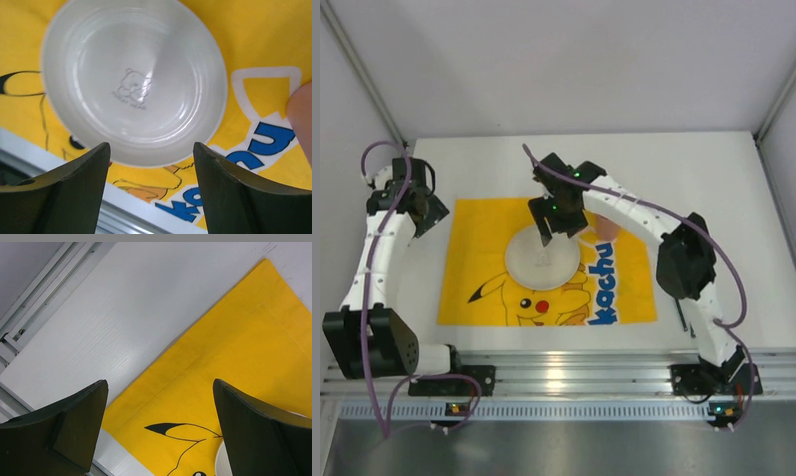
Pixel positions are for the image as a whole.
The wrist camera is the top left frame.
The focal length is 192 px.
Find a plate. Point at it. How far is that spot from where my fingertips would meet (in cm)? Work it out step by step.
Where the fingertips would meet: at (151, 144), depth: about 14.9 cm
Plate: at (134, 83), depth: about 21.4 cm
Forward = object depth - fingertip depth = 21.4 - 14.9 = 6.5 cm
Right of the fingertips: about -2.1 cm
Down from the fingertips: about -6.0 cm
Straight-line distance = sqrt(forward^2 + right^2 + down^2) = sqrt(6.5^2 + (-2.1)^2 + (-6.0)^2) = 9.1 cm
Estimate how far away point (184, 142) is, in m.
0.228
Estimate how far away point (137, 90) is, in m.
0.218
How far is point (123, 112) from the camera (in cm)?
23.7
